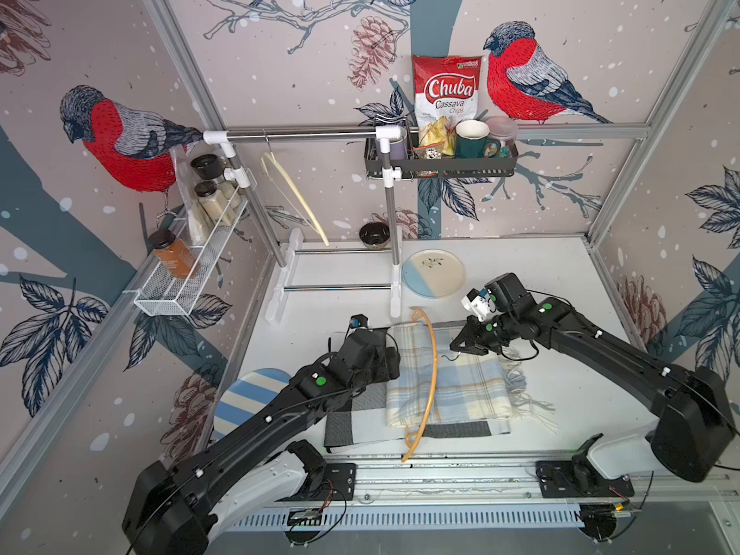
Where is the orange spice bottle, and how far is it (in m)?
(176, 255), 0.680 m
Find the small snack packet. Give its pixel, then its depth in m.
(428, 151), 0.859 m
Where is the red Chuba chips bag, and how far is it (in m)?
(446, 89), 0.798 m
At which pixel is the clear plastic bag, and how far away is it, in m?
(201, 232), 0.724 m
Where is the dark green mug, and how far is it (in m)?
(473, 138), 0.813 m
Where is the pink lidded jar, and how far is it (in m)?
(503, 129), 0.858 m
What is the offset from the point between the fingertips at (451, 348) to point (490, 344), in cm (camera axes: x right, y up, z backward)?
7.2, 2.7, 8.0
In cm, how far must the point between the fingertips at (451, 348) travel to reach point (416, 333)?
17.0
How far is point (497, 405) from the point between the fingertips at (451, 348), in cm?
18.5
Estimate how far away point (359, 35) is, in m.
0.804
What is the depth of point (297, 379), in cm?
55.4
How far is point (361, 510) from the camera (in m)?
0.717
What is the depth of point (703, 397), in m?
0.422
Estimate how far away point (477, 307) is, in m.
0.768
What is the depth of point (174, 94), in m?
0.787
